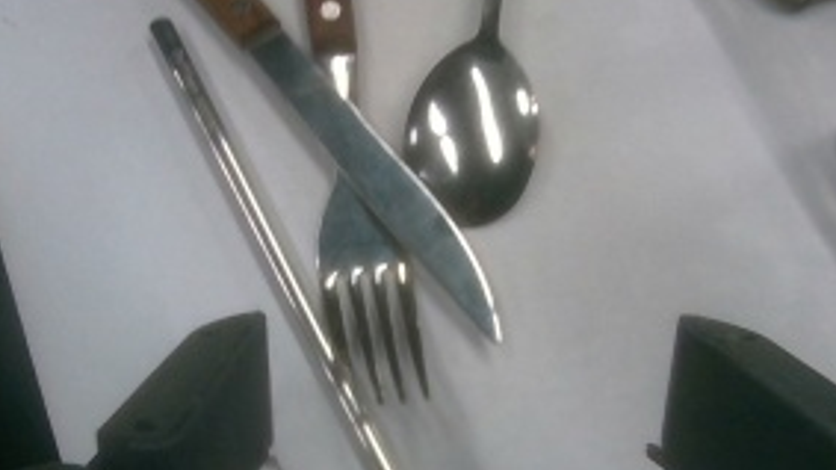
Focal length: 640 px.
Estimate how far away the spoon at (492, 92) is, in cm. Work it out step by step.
Physical size ≈ 3.1 cm
Opposite edges: (425, 78), (535, 102)
Size in pixels = √((535 - 425)² + (102 - 78)²) = 113 px
Distance from the camera = focal length × physical size / size in pixels = 640 × 3.1 / 113 = 17.6 cm
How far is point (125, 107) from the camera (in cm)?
17.8
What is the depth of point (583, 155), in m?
0.19
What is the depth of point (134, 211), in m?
0.17
